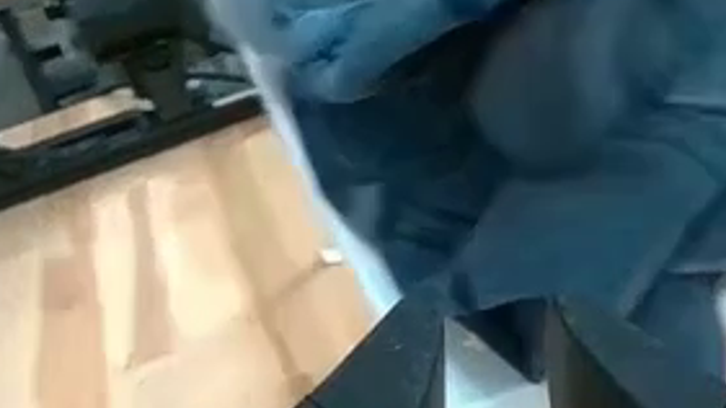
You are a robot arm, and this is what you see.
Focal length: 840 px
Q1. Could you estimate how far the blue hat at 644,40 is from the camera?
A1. 0.157 metres from the camera.

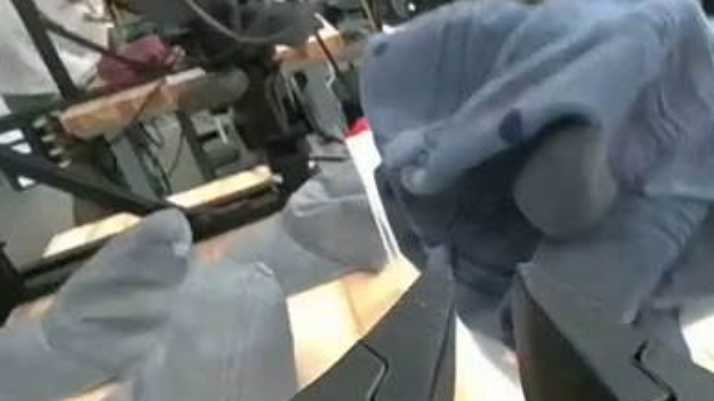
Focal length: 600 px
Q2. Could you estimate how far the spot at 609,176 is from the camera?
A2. 0.161 metres from the camera.

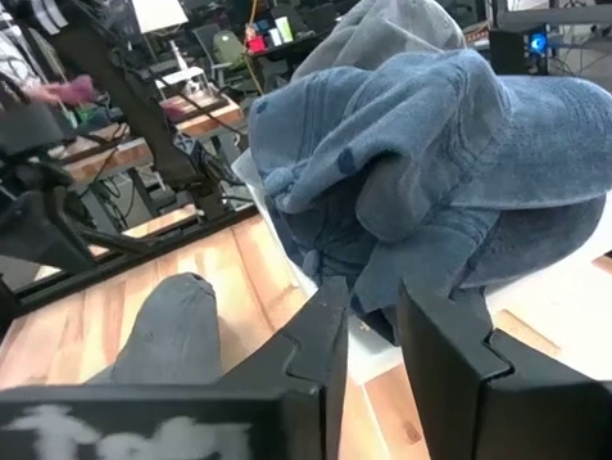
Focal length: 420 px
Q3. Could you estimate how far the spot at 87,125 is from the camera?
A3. 1.824 metres from the camera.

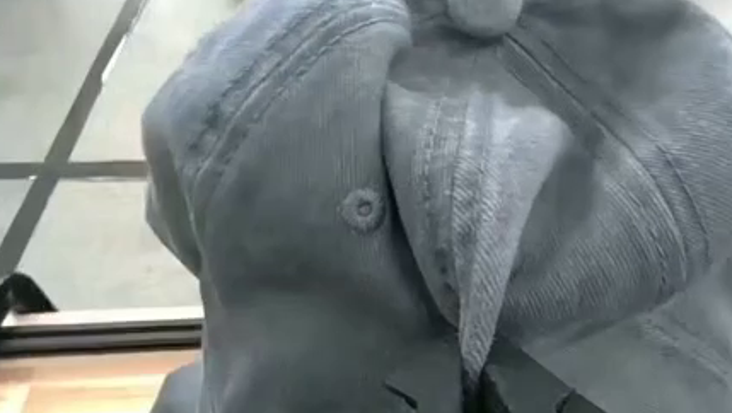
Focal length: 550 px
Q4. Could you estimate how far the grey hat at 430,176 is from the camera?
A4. 0.102 metres from the camera.

